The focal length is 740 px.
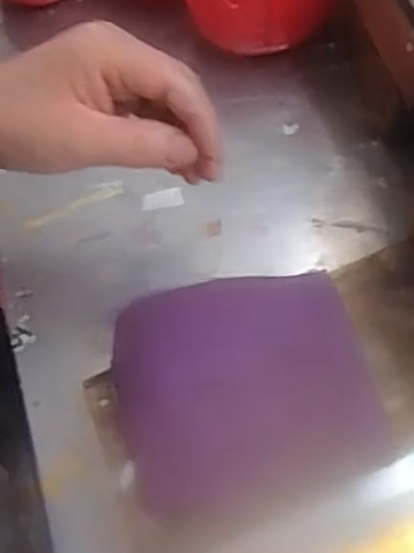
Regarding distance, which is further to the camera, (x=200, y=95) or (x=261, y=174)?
(x=261, y=174)

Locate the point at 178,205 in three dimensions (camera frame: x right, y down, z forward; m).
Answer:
(-0.020, -0.050, 0.519)

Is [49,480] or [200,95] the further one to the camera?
[49,480]

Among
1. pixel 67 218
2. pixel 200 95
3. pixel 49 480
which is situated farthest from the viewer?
pixel 67 218

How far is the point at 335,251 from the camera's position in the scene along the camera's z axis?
0.509 m

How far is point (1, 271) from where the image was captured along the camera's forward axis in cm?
50.7

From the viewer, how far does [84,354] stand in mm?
484

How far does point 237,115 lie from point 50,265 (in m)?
0.175

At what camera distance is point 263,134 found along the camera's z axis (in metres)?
0.542

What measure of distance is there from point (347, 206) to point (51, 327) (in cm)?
21.7

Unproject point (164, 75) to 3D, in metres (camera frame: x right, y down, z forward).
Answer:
(-0.019, -0.092, 0.332)

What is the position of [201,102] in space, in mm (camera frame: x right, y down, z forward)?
(-3, -82, 341)

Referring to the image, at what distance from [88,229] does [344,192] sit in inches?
7.16

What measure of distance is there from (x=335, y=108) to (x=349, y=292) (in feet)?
0.518

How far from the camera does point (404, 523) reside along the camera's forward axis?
0.440 meters

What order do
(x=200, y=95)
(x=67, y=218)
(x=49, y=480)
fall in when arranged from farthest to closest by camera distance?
(x=67, y=218) → (x=49, y=480) → (x=200, y=95)

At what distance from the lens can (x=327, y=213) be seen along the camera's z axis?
518mm

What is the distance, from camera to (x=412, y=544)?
435 mm

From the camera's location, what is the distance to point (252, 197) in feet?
1.699

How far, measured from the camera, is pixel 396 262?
481mm

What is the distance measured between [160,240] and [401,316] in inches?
6.63

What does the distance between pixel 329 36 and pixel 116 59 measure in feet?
0.970
